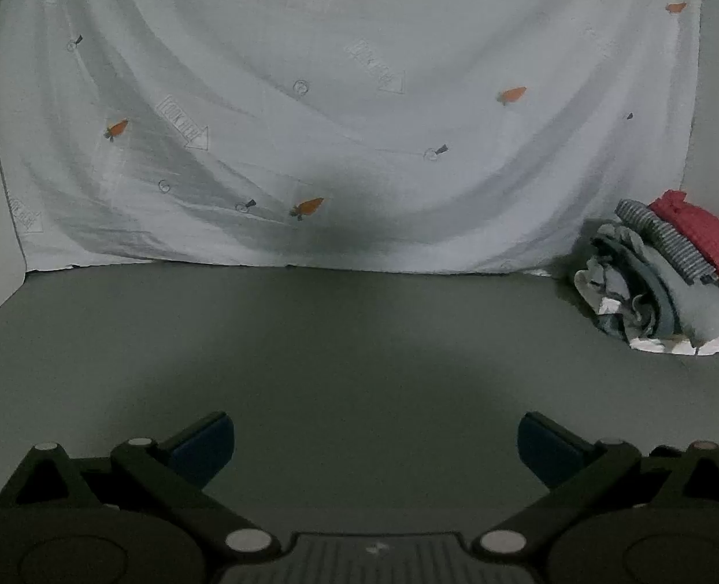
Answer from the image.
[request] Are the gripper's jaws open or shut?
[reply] Open
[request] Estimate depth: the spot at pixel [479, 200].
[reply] 0.84 m.
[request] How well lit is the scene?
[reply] The scene is rather dim, with soft shadows and muted colours.
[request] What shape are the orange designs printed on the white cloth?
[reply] Like small carrots
